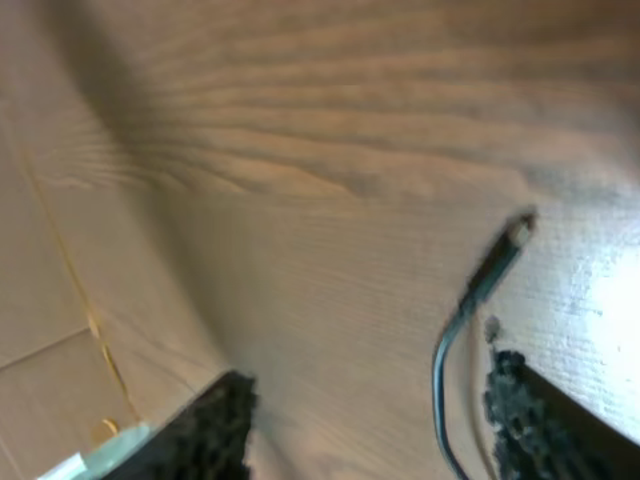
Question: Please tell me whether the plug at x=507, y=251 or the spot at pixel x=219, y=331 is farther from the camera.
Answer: It's the spot at pixel x=219, y=331.

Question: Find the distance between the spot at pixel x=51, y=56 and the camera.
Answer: 16.5 inches.

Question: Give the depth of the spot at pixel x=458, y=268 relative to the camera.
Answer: About 6.5 inches.

